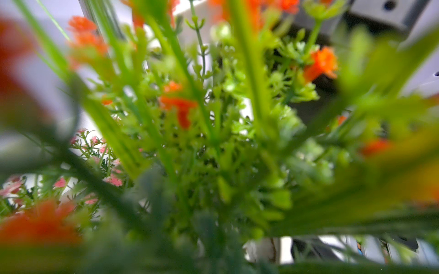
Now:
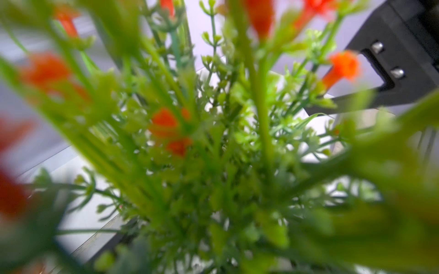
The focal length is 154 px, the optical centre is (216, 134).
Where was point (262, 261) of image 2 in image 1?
moved
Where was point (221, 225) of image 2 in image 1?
moved
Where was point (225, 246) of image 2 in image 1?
moved
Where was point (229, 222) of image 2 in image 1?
moved
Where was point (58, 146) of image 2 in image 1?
out of view
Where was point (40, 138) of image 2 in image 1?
out of view
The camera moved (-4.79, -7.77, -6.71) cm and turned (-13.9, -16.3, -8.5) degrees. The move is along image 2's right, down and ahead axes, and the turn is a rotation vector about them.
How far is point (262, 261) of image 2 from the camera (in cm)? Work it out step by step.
Same point in image 1: it moved, so can't triangulate
Estimated depth: about 5.7 cm
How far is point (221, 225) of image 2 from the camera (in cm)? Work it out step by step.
Same point in image 1: it moved, so can't triangulate
Estimated depth: about 6.7 cm
